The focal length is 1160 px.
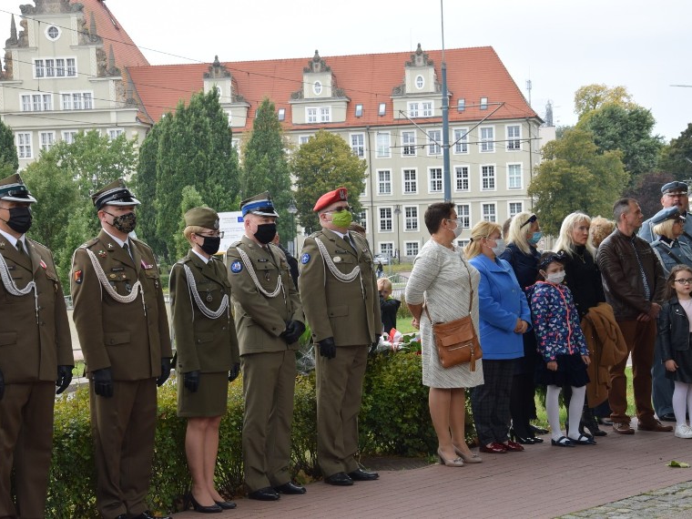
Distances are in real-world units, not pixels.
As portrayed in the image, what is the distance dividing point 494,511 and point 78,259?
3197 mm

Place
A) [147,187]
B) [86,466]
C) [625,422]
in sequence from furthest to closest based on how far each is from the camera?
1. [147,187]
2. [625,422]
3. [86,466]

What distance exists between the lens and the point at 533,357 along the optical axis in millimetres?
10797

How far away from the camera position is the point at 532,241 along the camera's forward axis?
11.0 m

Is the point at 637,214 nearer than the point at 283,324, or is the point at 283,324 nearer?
the point at 283,324

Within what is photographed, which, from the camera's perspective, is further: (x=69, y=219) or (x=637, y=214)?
(x=69, y=219)

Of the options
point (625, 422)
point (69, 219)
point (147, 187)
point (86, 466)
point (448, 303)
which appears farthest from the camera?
point (147, 187)

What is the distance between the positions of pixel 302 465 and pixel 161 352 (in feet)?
6.62

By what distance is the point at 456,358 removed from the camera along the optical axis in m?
9.51

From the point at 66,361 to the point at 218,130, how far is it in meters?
69.7

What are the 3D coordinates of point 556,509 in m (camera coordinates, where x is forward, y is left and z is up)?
(7.75, -1.40, -1.66)

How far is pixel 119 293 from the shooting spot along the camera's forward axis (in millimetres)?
7520

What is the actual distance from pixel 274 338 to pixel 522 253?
3345 mm

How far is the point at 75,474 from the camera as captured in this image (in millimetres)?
7328

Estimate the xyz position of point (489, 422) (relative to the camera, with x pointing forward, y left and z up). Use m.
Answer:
(10.16, -1.25, -1.43)

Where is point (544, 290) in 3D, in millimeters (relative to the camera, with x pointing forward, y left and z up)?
(10539, -1793, -276)

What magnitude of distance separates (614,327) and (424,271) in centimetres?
234

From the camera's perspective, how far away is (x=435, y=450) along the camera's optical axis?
401 inches

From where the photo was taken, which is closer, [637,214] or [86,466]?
[86,466]

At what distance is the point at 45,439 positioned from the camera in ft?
22.7

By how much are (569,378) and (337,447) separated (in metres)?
2.58

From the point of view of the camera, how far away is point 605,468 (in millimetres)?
9328

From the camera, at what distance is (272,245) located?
9031mm
